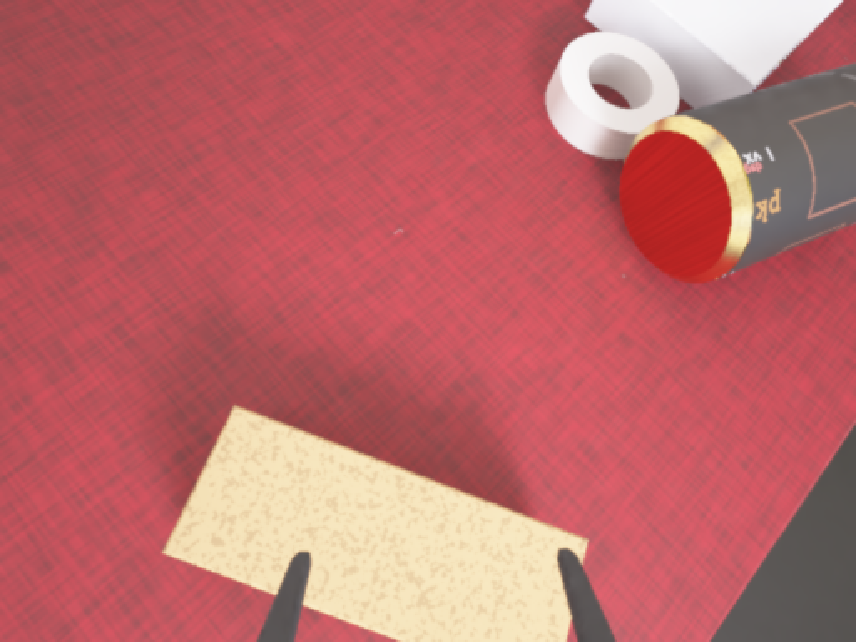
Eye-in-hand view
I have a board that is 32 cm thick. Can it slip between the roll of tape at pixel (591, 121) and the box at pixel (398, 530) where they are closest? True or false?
False
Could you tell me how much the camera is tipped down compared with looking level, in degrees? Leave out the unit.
67
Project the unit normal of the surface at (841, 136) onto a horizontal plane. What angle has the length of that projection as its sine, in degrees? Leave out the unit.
12
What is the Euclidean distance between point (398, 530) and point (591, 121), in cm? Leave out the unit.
19
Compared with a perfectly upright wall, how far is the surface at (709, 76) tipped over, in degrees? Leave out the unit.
0
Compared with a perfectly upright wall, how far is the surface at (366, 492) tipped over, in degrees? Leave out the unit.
90
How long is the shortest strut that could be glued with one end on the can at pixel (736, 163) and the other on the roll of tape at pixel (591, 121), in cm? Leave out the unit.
1
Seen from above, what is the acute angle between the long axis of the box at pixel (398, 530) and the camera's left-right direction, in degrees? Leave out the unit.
19
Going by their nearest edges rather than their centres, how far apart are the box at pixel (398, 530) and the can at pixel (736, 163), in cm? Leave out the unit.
11
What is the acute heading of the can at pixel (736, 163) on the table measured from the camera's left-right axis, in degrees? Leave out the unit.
24
